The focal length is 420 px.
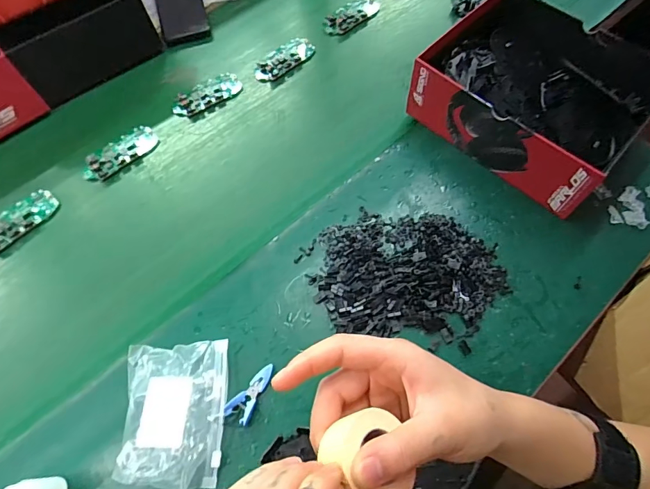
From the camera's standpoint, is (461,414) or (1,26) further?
(1,26)

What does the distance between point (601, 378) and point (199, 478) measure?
42.2 centimetres

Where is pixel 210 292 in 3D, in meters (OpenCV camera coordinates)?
(-0.124, 0.052, 0.461)

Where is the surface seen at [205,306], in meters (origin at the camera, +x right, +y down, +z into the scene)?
(-0.128, 0.066, 0.454)

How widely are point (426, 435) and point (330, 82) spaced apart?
1.699 feet

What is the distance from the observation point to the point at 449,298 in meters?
0.434

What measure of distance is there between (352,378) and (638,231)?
39.7 centimetres

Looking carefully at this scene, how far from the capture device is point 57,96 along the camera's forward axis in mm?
577

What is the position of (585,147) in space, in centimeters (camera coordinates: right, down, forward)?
(31.1, -11.5, 48.3)

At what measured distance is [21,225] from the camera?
20.15 inches

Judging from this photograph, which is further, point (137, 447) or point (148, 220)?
point (148, 220)

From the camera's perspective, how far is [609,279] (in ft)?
1.439

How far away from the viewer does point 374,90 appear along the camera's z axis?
0.594m

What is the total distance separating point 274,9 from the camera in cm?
67.9

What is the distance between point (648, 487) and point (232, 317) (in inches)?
14.61

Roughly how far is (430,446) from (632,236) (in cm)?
39.1

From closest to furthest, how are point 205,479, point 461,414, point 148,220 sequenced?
point 461,414 < point 205,479 < point 148,220

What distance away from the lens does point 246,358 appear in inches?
16.84

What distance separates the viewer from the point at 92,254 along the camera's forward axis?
490 mm

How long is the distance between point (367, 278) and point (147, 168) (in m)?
0.319

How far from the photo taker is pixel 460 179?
0.501m

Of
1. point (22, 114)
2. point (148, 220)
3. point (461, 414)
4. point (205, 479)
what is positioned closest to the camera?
point (461, 414)

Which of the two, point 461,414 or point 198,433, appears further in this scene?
point 198,433
